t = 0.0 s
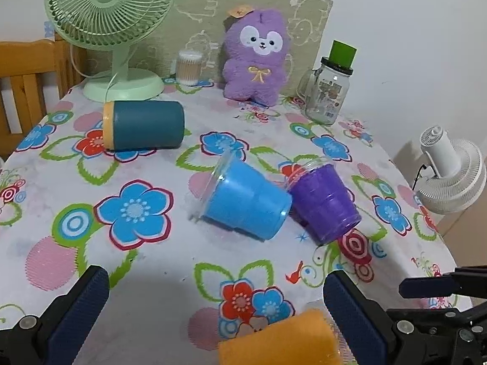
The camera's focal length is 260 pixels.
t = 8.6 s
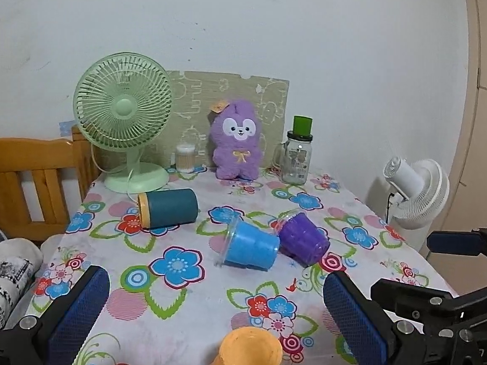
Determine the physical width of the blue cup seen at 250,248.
80 millimeters.
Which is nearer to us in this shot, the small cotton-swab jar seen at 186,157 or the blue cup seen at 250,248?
The blue cup.
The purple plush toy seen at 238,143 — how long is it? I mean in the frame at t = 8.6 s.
225 millimeters.
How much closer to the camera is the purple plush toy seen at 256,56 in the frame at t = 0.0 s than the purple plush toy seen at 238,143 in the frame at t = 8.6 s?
208 millimeters.
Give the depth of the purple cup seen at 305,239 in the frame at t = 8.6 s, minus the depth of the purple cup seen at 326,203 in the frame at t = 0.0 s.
136 millimeters.
